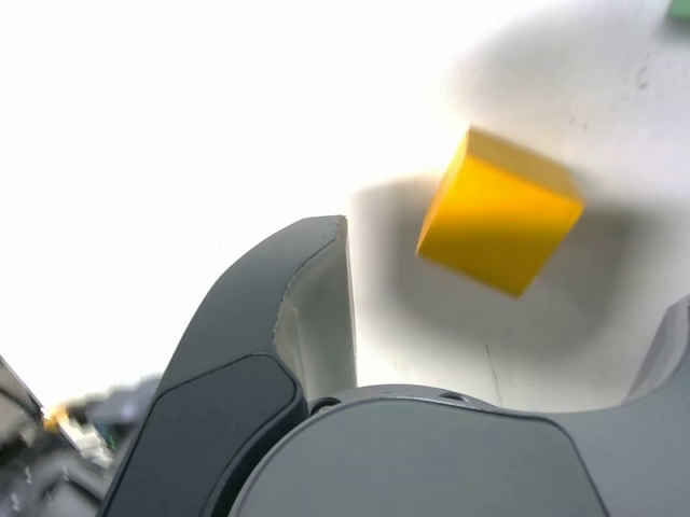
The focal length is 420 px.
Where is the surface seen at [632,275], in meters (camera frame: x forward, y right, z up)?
(0.176, 0.122, -0.007)

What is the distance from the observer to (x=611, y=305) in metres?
0.185

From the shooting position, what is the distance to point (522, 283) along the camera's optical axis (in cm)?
13.9

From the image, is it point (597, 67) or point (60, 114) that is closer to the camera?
point (597, 67)

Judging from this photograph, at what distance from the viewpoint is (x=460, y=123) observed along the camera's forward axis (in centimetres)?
16.4

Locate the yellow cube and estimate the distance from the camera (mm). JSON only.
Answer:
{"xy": [499, 211], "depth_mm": 129}

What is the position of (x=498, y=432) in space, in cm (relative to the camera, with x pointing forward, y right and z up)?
(5.7, 2.1, -2.3)

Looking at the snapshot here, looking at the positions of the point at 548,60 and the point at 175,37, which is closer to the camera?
the point at 548,60

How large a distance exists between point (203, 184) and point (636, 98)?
0.607 ft

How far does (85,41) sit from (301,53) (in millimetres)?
104

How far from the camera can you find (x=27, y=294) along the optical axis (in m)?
0.299

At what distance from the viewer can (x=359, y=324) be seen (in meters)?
0.230

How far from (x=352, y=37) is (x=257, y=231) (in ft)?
0.335

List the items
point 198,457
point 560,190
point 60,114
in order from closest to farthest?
point 198,457 < point 560,190 < point 60,114

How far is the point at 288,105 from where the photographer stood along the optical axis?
7.03 inches

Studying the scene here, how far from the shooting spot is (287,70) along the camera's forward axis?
0.171 meters

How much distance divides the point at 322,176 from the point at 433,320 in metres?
0.092

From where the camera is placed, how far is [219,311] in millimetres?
87
